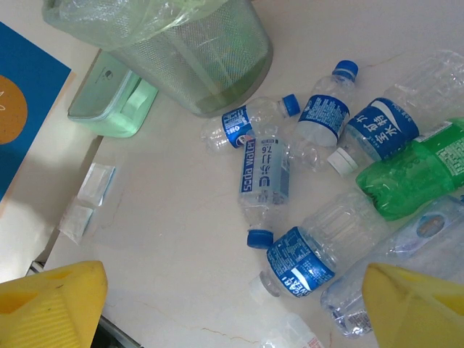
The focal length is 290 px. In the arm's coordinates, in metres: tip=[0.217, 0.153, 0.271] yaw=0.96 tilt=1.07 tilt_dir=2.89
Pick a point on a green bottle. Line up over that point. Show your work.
Green bottle: at (413, 170)
Going straight down, the gripper lands at: (371, 310)
Error right in the image: about 0.070 m
Error up in the image: about 0.115 m
Image right, in the arm's axes = (cos(yaw), sin(yaw)) = (cos(0.96), sin(0.96)) = (0.574, 0.819)
Image up, in the arm's axes = (-sin(yaw), cos(yaw)) = (-0.819, 0.574)
Move = error right * image right + error up * image up = 0.070 * (0.574, 0.819) + 0.115 * (-0.819, 0.574) = (-0.054, 0.123) m
Goal = tip + move = (0.217, 0.153) + (-0.054, 0.123) = (0.163, 0.276) m
Distance to move = sqrt((-0.054)^2 + 0.123^2) = 0.134 m
Lined up to begin with (within 0.02 m)? 0.134 >= 0.02, so no
